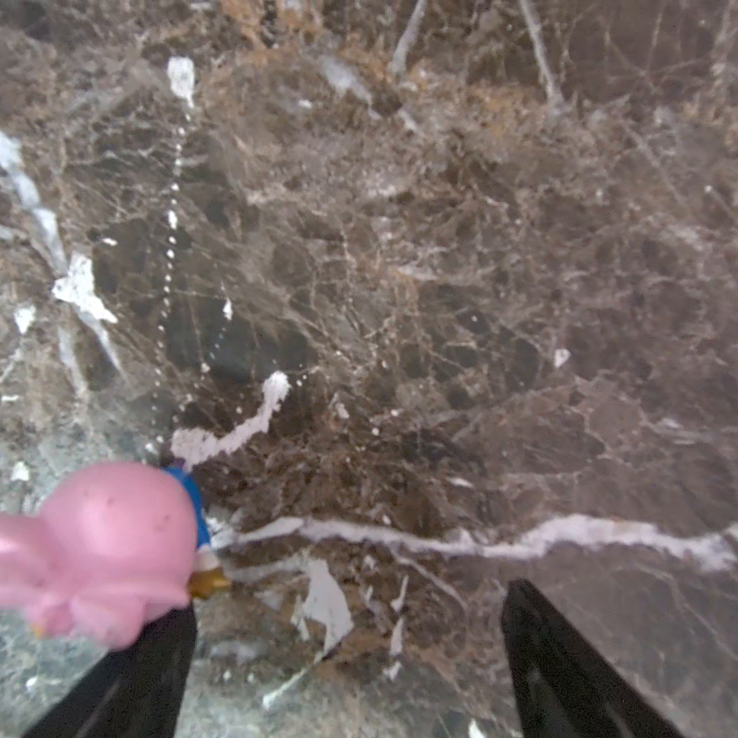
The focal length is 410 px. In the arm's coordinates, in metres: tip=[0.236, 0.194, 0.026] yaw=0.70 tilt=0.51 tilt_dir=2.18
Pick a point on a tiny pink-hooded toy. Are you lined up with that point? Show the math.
Tiny pink-hooded toy: pixel (88, 564)
Spot straight below the gripper: (348, 575)
Error right in the picture ≈ -0.044 m
Error up in the picture ≈ 0.021 m
Picture right, in the arm's axes = (cos(yaw), sin(yaw)) = (cos(0.70), sin(0.70)) = (0.765, 0.644)
Picture up, in the arm's axes = (-sin(yaw), cos(yaw)) = (-0.644, 0.765)
Move = error right × picture right + error up × picture up = -0.044 × (0.765, 0.644) + 0.021 × (-0.644, 0.765) = (-0.047, -0.012) m
Target = tip + move = (0.236, 0.194) + (-0.047, -0.012) = (0.189, 0.182) m
Length of the move = √((-0.047)² + (-0.012)²) = 0.049 m
Lined up (within 0.02 m)? 0.049 ≥ 0.02, so no
